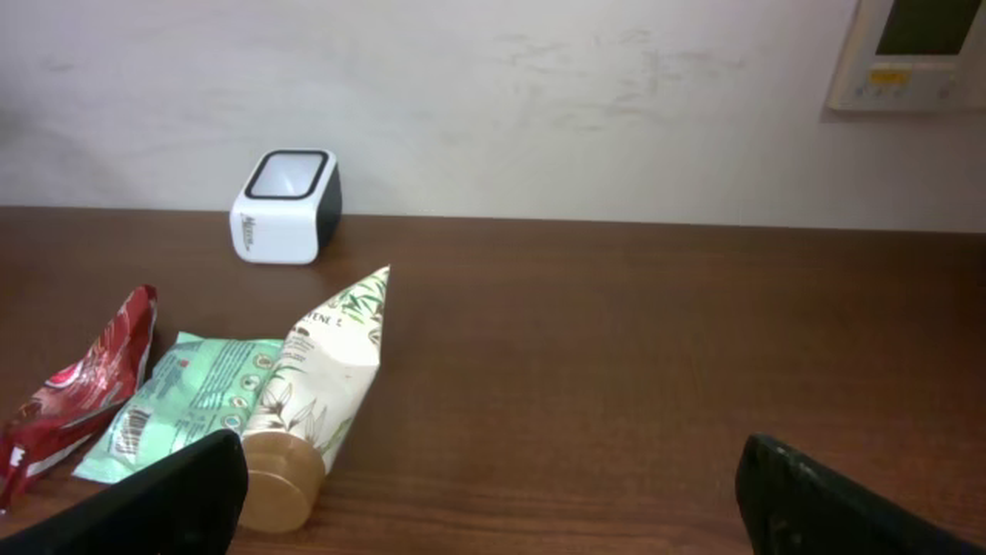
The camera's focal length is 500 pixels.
The fingertips would draw level with the red-orange packet located at 70,409 after a forward move of 17.1 cm.
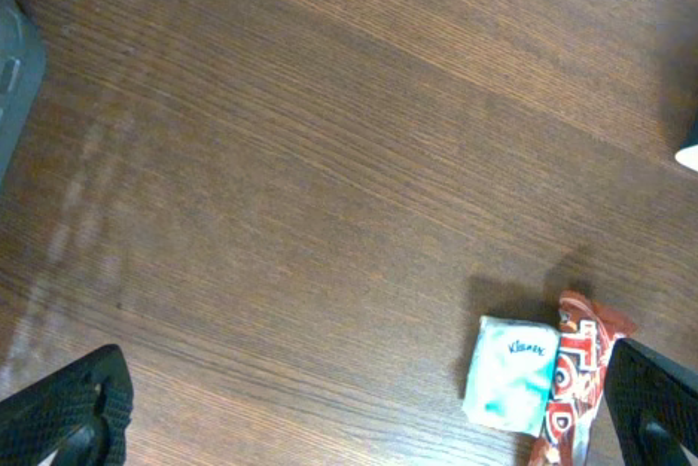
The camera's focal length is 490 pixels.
The fingertips would draw level with the red-orange packet located at 594,325 after a forward move of 19.2 cm.
